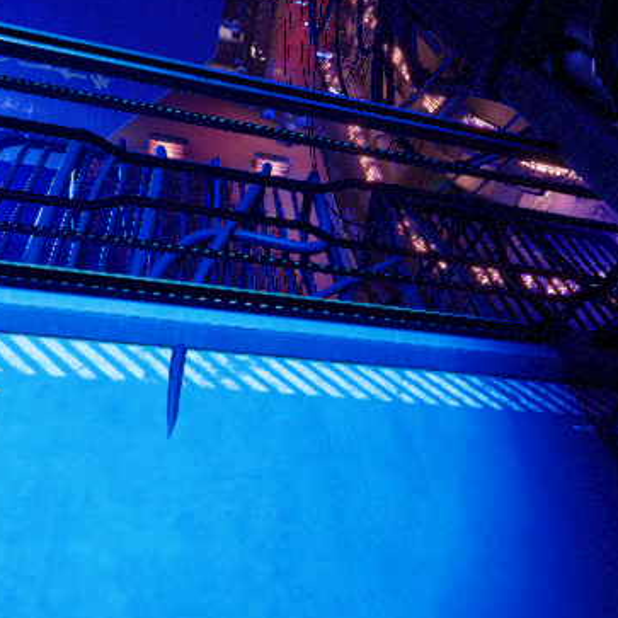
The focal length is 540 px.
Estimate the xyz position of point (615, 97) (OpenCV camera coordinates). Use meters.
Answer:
(1.86, -1.25, 3.51)

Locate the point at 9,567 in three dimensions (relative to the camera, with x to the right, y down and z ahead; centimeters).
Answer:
(-116, 101, 199)

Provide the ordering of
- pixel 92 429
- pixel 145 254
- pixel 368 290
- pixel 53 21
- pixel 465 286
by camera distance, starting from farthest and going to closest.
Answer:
pixel 368 290 > pixel 53 21 > pixel 145 254 > pixel 465 286 > pixel 92 429

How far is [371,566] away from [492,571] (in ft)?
2.00

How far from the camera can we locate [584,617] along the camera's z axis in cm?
240

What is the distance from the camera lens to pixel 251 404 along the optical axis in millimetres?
2930

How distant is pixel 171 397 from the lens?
2.82m

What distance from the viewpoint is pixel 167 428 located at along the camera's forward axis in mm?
2672

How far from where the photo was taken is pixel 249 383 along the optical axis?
9.99 feet

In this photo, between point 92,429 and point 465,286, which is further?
point 465,286

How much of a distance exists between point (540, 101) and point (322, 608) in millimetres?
2830

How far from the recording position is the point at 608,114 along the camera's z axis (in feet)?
12.9

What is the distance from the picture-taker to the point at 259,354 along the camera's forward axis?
3250 mm

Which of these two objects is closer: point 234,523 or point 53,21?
point 234,523

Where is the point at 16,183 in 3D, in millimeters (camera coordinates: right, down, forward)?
(-9375, -3881, 17914)

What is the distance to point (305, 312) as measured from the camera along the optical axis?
3380mm

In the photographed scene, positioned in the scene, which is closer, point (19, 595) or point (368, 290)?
point (19, 595)

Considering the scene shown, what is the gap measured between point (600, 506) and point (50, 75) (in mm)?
14252

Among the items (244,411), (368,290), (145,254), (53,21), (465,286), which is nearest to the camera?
(244,411)

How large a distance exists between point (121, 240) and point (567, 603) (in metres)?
2.86

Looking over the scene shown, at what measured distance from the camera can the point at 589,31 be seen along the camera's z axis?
3284 mm

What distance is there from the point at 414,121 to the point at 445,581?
2167mm

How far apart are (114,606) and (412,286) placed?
10.8 ft
